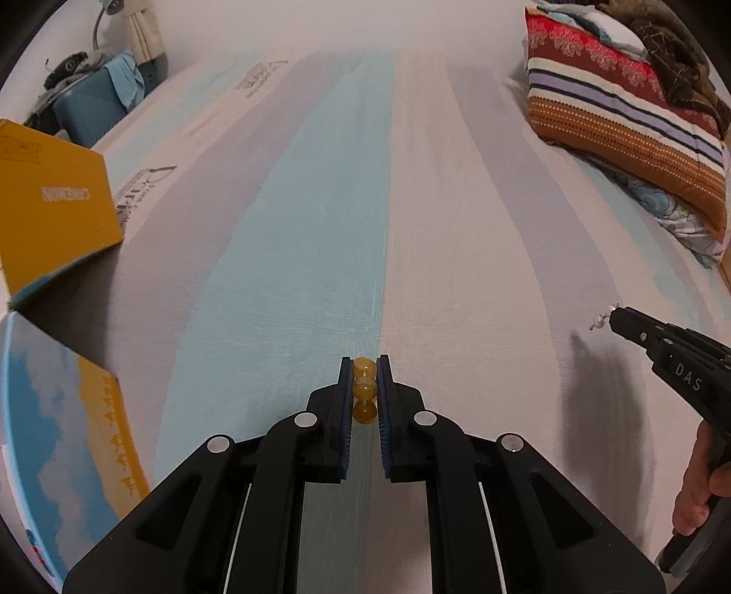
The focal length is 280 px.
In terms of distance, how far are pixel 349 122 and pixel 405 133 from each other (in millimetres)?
97

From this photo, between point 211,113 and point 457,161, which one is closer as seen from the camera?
point 457,161

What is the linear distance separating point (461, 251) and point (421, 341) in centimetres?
10.4

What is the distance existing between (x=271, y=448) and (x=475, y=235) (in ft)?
0.874

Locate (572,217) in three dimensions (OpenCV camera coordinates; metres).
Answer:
(0.307, -0.122, 0.314)

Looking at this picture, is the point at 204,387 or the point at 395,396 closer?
the point at 395,396

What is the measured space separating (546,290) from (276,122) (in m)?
0.476

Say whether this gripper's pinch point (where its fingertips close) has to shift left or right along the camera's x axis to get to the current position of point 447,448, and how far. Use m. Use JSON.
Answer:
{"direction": "right", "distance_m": 0.021}

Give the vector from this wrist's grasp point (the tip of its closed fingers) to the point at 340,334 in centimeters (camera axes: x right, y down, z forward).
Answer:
(-1.6, -1.1, 6.5)

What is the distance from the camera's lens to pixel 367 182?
30.3 cm

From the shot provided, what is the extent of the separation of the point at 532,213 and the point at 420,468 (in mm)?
351

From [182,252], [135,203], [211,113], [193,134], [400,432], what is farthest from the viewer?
[211,113]

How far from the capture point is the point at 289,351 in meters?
0.186

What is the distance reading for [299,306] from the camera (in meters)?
0.206

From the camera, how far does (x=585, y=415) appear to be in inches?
6.41

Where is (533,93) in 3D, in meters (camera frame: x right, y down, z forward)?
(0.406, -0.491, 0.436)

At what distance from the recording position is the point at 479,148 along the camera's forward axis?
1.286 ft

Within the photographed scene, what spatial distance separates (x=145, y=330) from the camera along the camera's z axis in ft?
0.598

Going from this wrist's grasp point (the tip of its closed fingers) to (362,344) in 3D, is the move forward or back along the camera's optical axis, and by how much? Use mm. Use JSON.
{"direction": "forward", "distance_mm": 62}

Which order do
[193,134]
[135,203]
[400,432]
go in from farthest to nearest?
1. [193,134]
2. [135,203]
3. [400,432]

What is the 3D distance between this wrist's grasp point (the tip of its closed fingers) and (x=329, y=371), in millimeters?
54

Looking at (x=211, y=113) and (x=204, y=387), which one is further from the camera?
(x=211, y=113)

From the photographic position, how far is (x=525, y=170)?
37.3 centimetres

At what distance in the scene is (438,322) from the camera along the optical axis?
0.205 metres

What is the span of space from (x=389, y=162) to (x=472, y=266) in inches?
7.33

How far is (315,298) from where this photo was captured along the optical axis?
0.211 m

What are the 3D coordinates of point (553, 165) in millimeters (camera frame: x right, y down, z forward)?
(370, -262, 408)
